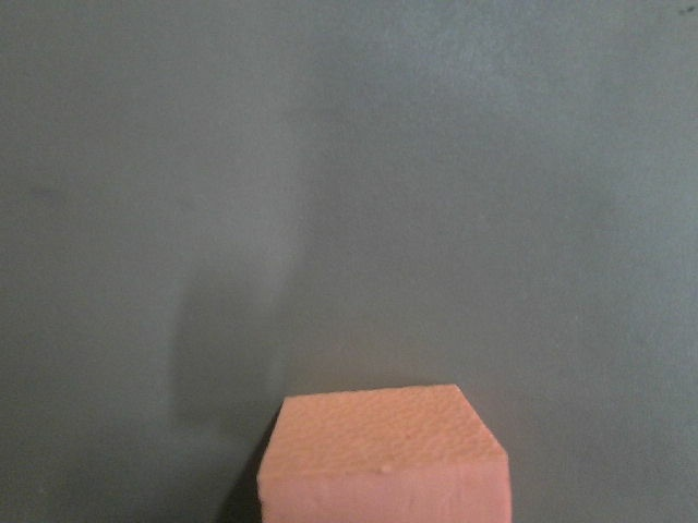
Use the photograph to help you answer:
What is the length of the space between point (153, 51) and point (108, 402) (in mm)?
123

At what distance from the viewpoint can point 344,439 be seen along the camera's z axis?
0.452 ft

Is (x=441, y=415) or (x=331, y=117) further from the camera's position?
(x=331, y=117)

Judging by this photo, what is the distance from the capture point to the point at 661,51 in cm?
17.6

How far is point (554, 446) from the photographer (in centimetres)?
18.3

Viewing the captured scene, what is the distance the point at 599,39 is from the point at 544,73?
23mm

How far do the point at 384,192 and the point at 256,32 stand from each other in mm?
70

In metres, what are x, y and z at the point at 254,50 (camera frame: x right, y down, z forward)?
(-0.033, -0.072, 0.173)

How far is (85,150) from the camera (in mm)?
174

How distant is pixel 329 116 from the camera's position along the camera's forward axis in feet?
0.574

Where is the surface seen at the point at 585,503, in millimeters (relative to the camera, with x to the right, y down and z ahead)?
(86, 90, 184)

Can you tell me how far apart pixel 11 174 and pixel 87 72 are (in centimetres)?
4.4

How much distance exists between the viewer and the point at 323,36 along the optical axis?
6.84 inches

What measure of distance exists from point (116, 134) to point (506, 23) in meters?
0.140

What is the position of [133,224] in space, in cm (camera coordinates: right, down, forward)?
(-7.5, -1.2, 17.5)

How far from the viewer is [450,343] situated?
0.591 ft

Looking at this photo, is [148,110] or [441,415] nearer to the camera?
[441,415]

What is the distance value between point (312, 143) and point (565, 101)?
0.090 metres

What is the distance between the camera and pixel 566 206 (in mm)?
178

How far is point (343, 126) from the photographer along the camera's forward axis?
175 mm

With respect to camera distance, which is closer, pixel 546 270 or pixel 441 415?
pixel 441 415
